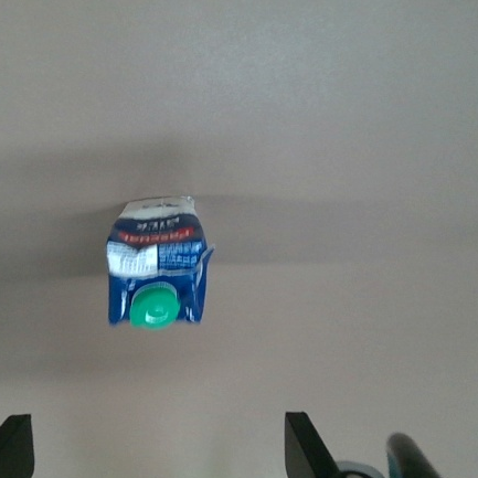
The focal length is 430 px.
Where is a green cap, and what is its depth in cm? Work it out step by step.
Position in the image: (156, 301)
Edges: (130, 306), (179, 306)
Apparent size = 179 − 130 = 49 px
True size ≈ 3.4 cm
Distance = focal length × true size / apparent size = 430 × 3.4 / 49 = 29.8 cm
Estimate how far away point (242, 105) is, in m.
0.443
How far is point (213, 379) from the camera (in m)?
0.562
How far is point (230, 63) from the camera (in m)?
0.429
